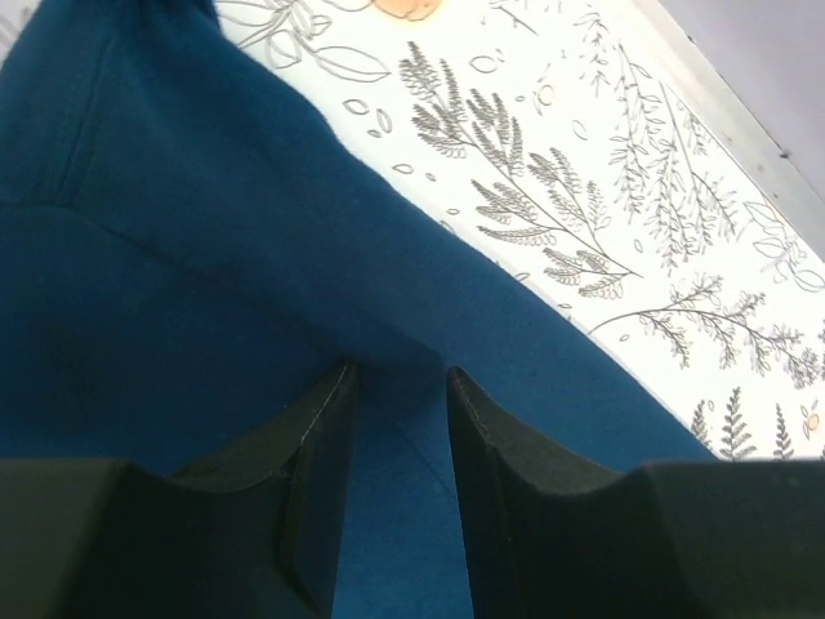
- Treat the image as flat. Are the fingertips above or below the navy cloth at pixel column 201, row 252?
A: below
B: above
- A: below
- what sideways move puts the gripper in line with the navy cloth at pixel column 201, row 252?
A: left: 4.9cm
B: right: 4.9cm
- A: left: 4.9cm
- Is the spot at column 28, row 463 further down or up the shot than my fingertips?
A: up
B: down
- B: down
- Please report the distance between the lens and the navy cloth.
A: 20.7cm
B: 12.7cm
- B: 12.7cm
